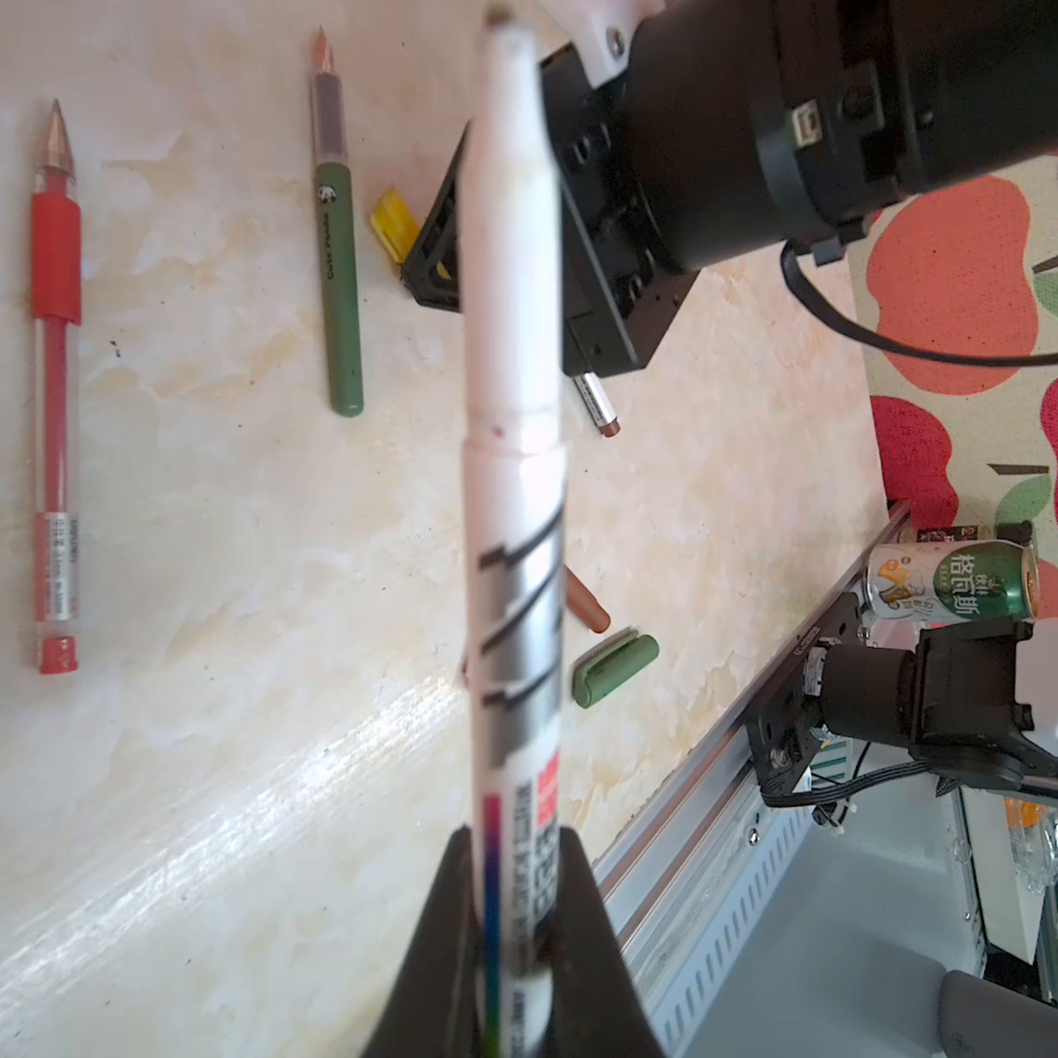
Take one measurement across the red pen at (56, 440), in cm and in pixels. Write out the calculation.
Actual size ≈ 14.0 cm
Opposite edges: (54, 102), (59, 673)
Size in pixels = √((59 - 54)² + (673 - 102)²) = 571 px
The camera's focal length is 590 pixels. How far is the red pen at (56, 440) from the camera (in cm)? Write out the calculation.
Depth = focal length × actual size / size in pixels = 590 × 14.0 / 571 = 14.5 cm
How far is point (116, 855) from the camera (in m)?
0.16
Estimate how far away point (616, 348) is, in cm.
14.8
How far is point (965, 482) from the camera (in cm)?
60.8
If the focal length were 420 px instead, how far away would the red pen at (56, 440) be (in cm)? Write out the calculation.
Depth = focal length × actual size / size in pixels = 420 × 14.0 / 571 = 10.3 cm
